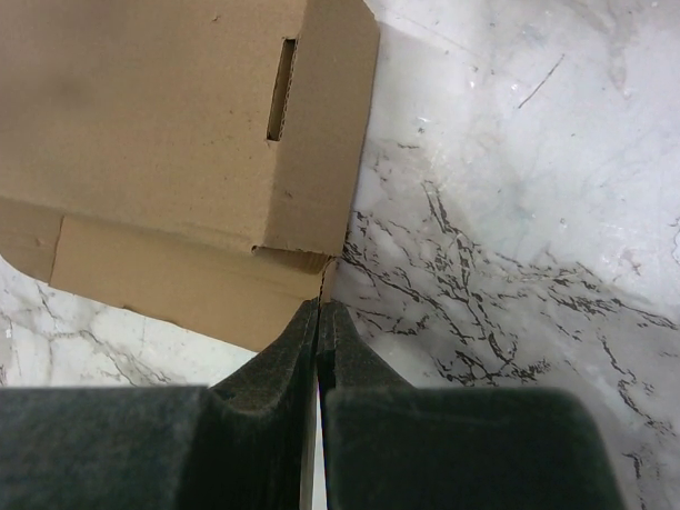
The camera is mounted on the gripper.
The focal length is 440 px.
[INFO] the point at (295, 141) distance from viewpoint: 5.2 inches
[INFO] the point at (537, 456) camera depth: 1.2 inches
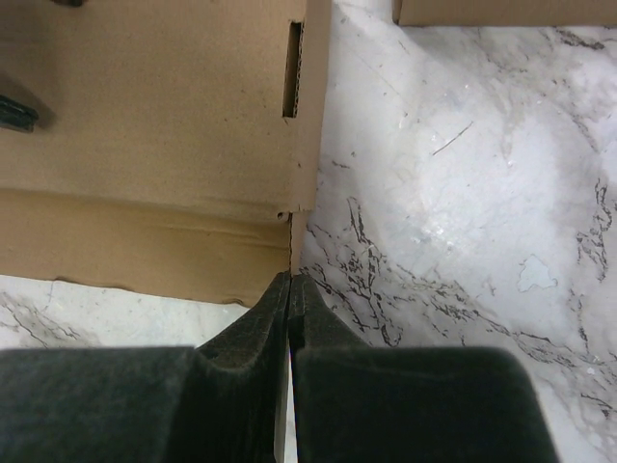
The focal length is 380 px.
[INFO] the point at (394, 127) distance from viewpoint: 6.6 inches
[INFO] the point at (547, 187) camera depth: 6.3 inches
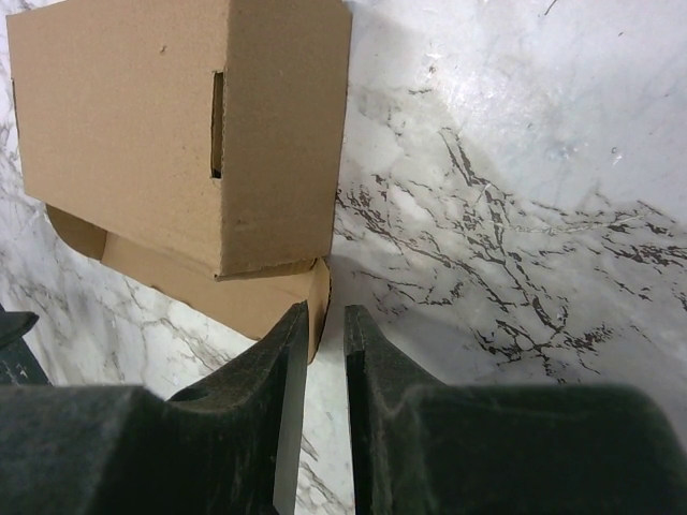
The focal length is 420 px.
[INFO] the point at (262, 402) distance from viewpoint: 2.7 inches
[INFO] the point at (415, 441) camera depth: 1.4 inches
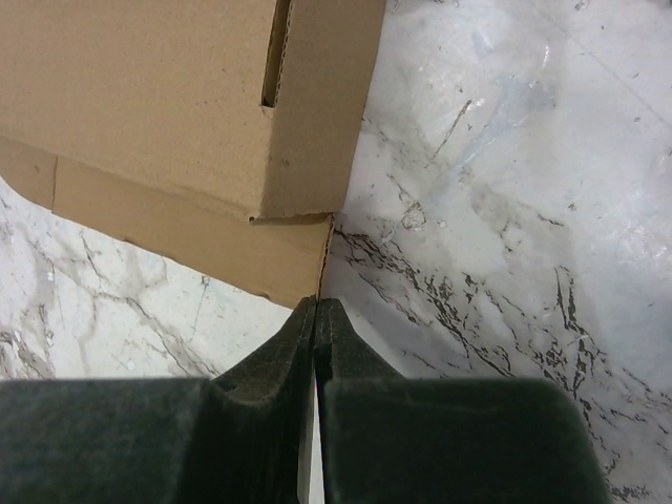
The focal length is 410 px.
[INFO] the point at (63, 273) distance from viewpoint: 9.9 inches
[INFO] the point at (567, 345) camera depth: 5.3 inches
